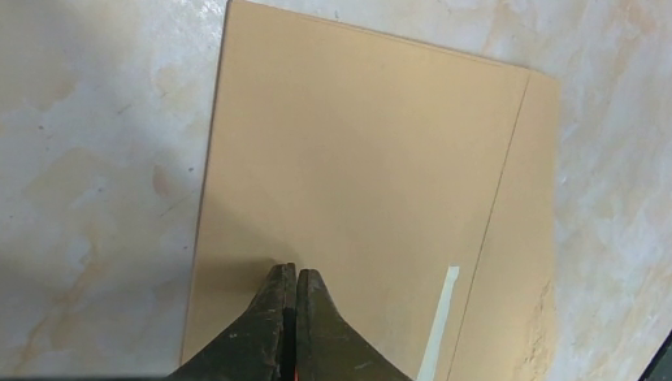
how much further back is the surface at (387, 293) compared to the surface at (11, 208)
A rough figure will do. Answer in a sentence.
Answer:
The surface at (387, 293) is more remote from the camera than the surface at (11, 208) by 7 cm.
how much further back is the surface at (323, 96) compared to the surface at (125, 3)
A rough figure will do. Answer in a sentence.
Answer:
The surface at (323, 96) is more remote from the camera than the surface at (125, 3) by 3 cm.
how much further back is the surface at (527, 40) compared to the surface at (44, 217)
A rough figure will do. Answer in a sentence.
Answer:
The surface at (527, 40) is more remote from the camera than the surface at (44, 217) by 8 cm.
